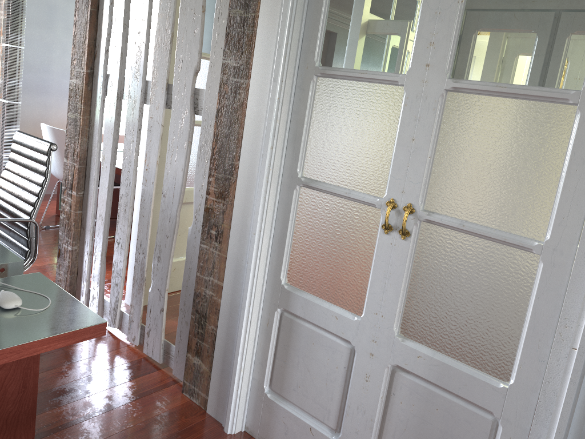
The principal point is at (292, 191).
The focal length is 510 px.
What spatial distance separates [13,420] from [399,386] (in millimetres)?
1280

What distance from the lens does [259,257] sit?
78.7 inches

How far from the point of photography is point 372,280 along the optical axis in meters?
1.72

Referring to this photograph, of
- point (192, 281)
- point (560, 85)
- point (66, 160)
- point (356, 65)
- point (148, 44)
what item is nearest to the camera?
point (560, 85)

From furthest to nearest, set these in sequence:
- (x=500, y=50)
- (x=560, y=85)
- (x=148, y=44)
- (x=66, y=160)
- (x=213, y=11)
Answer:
(x=213, y=11) > (x=66, y=160) > (x=148, y=44) > (x=500, y=50) > (x=560, y=85)

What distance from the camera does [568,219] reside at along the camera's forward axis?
1334mm

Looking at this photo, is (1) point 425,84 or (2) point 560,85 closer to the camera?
(2) point 560,85

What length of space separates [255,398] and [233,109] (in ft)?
3.95

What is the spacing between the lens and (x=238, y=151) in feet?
6.74

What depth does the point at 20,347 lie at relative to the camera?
1.23 metres

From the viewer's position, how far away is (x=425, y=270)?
1.62 meters

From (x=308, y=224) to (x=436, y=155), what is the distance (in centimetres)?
56

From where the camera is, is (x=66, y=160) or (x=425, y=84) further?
(x=66, y=160)

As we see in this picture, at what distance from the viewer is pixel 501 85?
1.44 metres

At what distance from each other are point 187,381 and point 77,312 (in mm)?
1058

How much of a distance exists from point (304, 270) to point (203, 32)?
1144 millimetres

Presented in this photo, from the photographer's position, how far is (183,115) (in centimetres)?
234

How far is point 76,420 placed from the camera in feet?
6.78

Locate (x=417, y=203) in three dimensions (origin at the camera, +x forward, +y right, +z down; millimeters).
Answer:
(1608, 397, 40)

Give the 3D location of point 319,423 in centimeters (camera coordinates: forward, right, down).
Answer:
(192, 10, 88)

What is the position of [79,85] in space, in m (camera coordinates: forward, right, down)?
(2.85, -1.20, -0.60)

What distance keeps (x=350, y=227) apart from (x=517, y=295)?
1.92 ft
